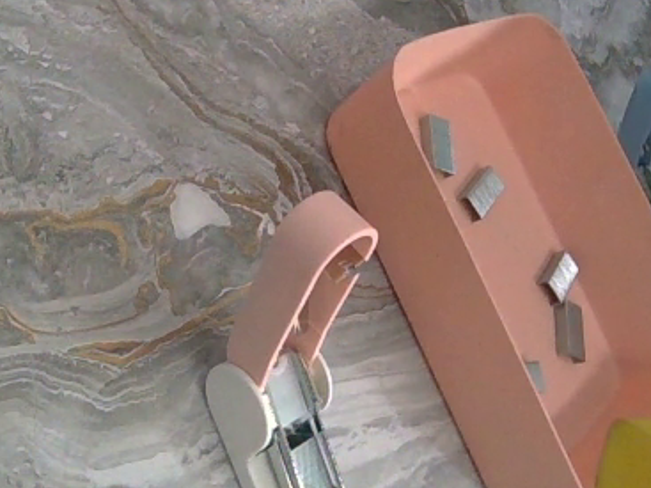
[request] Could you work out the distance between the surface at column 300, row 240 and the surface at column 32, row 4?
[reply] Close to 11.6 centimeters.
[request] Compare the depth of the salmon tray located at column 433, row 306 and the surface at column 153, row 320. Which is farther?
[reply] The salmon tray located at column 433, row 306, it's more distant.
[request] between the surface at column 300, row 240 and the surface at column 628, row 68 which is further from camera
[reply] Looks like the surface at column 628, row 68.
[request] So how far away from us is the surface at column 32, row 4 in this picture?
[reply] Approximately 20.1 centimeters.
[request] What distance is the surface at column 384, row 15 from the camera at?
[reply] About 31.2 centimeters.
